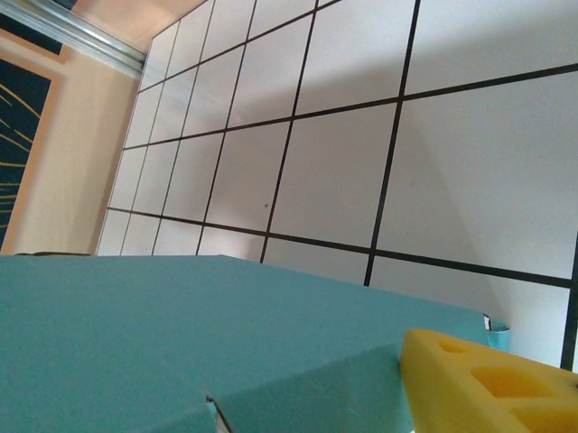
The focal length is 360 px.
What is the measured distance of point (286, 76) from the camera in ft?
1.041

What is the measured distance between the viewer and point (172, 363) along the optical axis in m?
0.077

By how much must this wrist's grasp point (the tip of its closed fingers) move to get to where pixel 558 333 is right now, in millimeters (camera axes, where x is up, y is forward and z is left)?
(-13, 55, -111)

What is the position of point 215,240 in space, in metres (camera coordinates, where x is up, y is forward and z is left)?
(-0.019, 0.342, 0.070)

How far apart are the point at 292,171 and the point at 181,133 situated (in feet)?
0.726

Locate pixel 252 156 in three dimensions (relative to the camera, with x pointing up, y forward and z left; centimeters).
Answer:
(5.9, 32.8, 3.3)

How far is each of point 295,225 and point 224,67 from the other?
23.4cm

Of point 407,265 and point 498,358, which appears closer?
point 498,358

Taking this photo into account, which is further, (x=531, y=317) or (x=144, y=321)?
(x=531, y=317)

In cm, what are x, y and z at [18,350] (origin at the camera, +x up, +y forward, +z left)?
(-2.9, 7.9, 6.1)

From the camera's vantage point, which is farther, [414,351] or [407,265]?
[407,265]

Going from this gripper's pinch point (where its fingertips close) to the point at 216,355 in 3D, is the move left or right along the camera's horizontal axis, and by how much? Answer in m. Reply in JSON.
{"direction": "left", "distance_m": 0.019}

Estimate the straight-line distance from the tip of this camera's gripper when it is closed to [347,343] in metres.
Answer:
0.014

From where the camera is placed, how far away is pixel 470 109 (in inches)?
7.65

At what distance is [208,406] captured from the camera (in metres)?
0.061

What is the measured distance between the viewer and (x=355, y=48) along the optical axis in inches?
10.45

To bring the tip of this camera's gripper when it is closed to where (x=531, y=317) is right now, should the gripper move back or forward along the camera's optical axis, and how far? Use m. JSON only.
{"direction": "forward", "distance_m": 0.063}

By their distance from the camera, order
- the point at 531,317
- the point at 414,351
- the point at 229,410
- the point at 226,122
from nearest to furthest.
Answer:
the point at 229,410 < the point at 414,351 < the point at 531,317 < the point at 226,122

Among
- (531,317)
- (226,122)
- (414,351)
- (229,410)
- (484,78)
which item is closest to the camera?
(229,410)

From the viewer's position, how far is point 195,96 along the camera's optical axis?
0.439 metres

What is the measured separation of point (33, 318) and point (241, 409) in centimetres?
7.6

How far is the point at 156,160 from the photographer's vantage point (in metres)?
0.480

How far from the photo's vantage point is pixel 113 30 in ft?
1.990

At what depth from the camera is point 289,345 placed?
91 mm

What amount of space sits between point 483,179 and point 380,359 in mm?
132

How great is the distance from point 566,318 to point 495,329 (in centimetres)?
2.8

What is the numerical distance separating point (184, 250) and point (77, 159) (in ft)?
1.293
